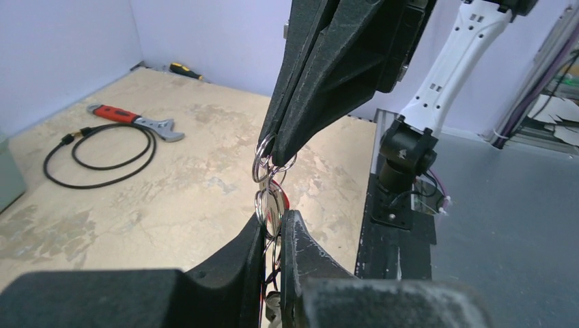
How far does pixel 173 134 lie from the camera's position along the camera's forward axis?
0.623 m

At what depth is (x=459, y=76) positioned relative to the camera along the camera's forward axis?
16.93 inches

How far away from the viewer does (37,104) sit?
2.116 feet

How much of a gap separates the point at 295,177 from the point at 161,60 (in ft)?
2.087

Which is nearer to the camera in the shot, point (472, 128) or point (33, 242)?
point (33, 242)

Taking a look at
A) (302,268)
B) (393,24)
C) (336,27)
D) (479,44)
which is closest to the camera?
(302,268)

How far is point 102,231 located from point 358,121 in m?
0.596

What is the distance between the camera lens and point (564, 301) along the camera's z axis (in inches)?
16.92

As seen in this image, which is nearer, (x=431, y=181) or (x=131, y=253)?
(x=131, y=253)

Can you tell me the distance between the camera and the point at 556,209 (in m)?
0.575

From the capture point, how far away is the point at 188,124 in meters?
0.678

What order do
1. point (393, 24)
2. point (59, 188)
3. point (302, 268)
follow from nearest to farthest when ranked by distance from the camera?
1. point (302, 268)
2. point (393, 24)
3. point (59, 188)

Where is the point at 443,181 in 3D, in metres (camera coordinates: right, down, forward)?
(0.309, 0.031, 0.603)

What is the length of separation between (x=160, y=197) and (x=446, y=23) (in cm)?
67.0

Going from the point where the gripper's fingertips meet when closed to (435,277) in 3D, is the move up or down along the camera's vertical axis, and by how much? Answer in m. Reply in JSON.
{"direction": "down", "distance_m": 0.143}

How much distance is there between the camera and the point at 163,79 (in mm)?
826

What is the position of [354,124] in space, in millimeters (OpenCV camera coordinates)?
(154, -108, 748)

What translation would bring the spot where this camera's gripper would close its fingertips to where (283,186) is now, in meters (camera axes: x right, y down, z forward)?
(-0.013, 0.013, 0.410)

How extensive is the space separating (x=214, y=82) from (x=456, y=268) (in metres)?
0.787

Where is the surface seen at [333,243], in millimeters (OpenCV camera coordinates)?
(64, 124, 474)

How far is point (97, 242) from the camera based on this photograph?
433 mm

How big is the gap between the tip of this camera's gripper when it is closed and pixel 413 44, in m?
0.114

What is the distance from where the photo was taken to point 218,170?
57.3 centimetres

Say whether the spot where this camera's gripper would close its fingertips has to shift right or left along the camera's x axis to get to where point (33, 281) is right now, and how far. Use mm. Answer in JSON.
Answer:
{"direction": "left", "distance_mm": 22}

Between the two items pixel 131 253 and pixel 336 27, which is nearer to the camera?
pixel 336 27

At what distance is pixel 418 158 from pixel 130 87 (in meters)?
0.736

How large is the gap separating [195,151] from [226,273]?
1.873 ft
